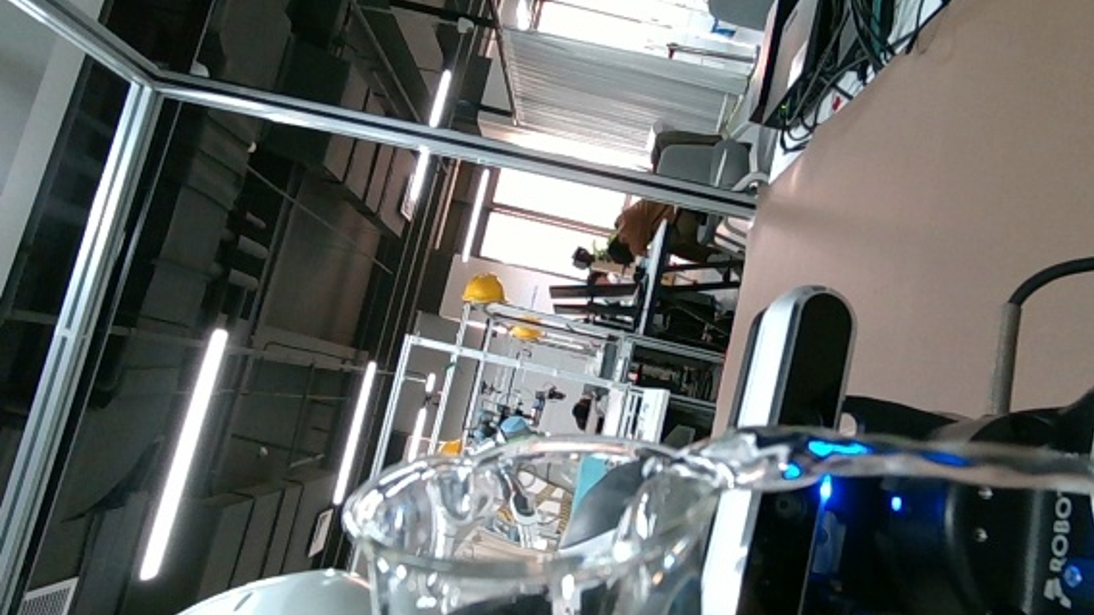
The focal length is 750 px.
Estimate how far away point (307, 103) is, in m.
1.354
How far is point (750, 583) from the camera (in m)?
0.190
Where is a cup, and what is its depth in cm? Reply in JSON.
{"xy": [536, 602], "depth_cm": 10.3}
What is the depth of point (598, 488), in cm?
14.1
